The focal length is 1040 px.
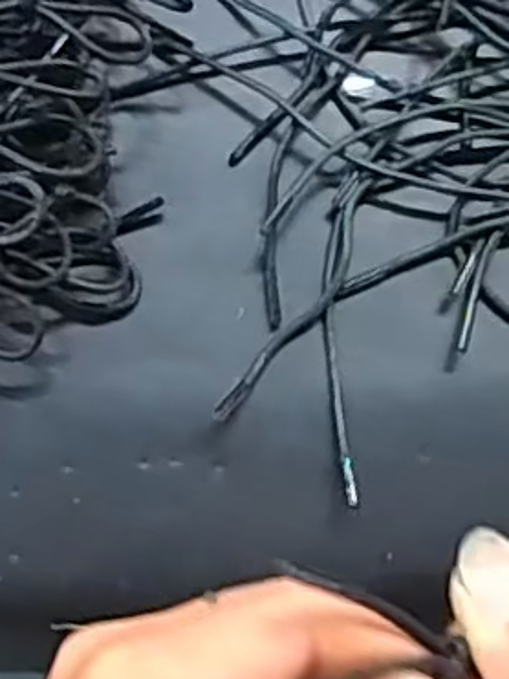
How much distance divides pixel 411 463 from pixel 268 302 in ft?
0.198

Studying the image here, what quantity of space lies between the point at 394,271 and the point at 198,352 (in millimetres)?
64

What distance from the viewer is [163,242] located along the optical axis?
0.311m

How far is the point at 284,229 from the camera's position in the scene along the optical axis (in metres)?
0.314

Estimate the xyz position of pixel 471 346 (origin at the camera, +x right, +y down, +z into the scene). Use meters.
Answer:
(0.063, 0.001, 0.309)

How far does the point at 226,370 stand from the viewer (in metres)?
0.297

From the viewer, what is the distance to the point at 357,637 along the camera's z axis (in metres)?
0.209

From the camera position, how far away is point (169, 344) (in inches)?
11.77

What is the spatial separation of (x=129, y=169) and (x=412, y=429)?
0.380 ft

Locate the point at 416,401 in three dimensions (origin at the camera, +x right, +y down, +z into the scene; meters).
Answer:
(0.046, 0.017, 0.303)

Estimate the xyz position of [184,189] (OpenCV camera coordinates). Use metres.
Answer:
(-0.022, -0.047, 0.318)

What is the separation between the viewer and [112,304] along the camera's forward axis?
0.301 metres

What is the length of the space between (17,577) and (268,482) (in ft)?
0.234

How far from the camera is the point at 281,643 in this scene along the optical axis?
8.06 inches

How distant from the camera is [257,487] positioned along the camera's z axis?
0.291 m

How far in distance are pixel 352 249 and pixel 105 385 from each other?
0.274ft

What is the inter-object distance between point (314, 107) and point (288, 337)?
76 millimetres

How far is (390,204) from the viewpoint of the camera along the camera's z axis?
12.63 inches
